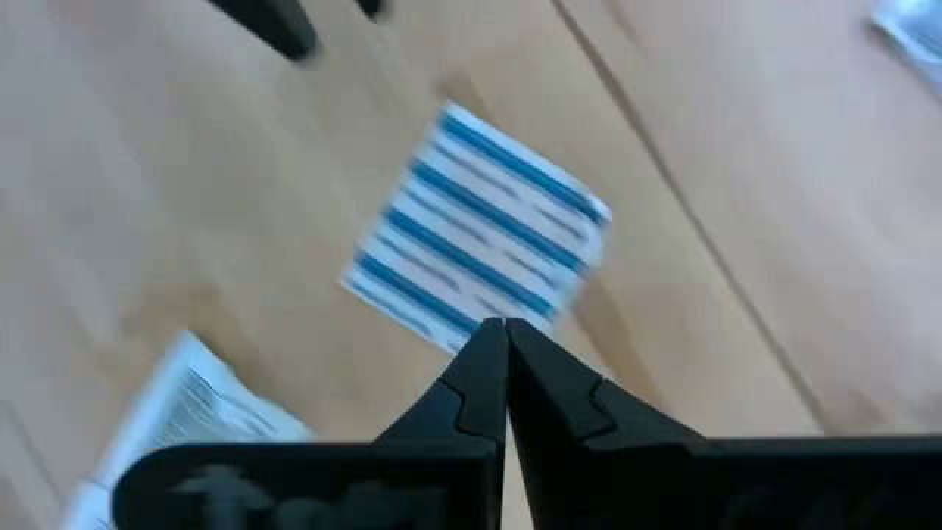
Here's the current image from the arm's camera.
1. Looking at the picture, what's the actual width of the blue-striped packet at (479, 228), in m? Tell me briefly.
The true width of the blue-striped packet at (479, 228) is 0.061 metres.
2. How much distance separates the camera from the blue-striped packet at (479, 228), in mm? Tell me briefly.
From the lens, the blue-striped packet at (479, 228) is about 142 millimetres away.
